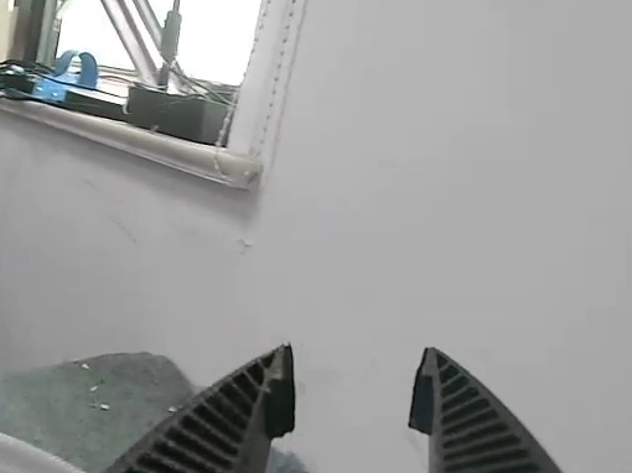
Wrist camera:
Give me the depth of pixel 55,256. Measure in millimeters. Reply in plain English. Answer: Seen from the camera, pixel 55,256 lies at a depth of 962 mm.
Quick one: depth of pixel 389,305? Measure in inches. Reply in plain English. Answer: Measured from the camera, pixel 389,305 is 20 in away.
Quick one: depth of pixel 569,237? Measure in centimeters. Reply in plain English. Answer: Measured from the camera, pixel 569,237 is 43 cm away.
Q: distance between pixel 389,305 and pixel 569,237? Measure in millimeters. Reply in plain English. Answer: Taking depth into account, pixel 389,305 and pixel 569,237 are 171 mm apart.
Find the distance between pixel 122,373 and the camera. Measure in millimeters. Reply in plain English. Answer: The camera is separated from pixel 122,373 by 621 mm.
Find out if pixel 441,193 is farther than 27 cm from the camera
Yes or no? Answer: yes
